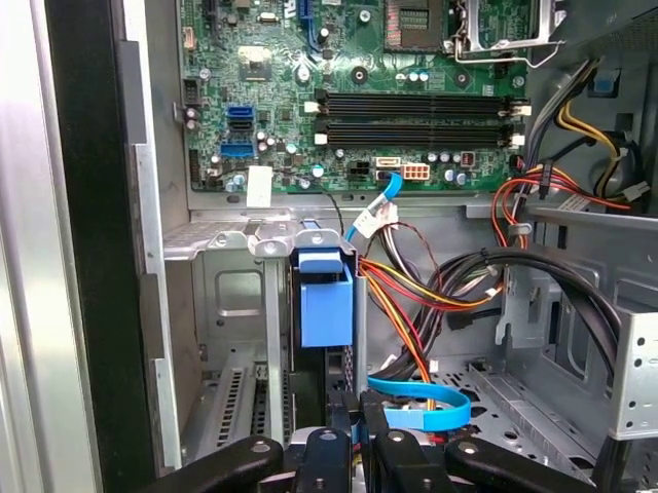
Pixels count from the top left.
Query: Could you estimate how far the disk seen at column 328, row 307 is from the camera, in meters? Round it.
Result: It's about 0.16 meters away.
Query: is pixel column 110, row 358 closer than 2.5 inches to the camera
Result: no
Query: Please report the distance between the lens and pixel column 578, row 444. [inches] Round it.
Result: Approximately 10 inches.
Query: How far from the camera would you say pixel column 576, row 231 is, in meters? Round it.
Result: The camera is 0.25 meters from pixel column 576, row 231.
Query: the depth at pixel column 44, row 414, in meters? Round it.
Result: Maybe 0.14 meters.
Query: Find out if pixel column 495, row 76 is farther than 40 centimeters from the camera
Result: no
